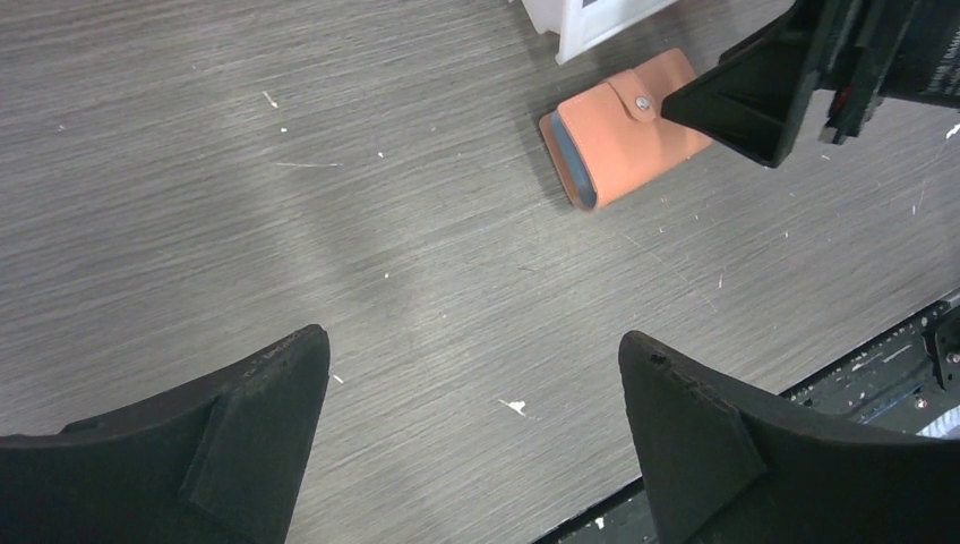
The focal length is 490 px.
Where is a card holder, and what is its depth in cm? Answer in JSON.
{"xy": [615, 144], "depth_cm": 30.3}
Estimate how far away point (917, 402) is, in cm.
46.6
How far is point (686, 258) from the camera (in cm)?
37.2
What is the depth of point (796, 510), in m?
0.07
